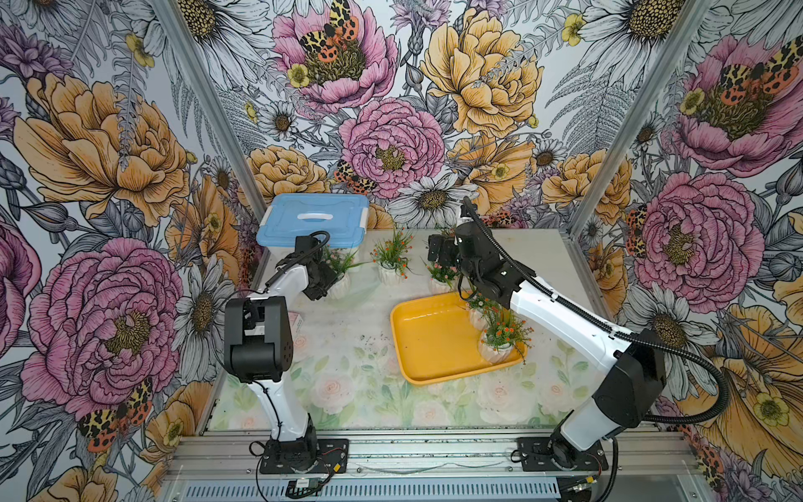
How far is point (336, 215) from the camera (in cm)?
104.3
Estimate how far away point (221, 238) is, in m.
0.955
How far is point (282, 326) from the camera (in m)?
0.521
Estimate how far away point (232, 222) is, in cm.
101.3
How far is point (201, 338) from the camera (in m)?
0.860
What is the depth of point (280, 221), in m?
1.024
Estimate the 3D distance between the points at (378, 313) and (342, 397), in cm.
26.9
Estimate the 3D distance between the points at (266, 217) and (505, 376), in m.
0.885
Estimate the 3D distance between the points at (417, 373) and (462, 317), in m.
0.234
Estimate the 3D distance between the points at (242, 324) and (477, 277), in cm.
41.1
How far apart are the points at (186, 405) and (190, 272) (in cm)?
33.4
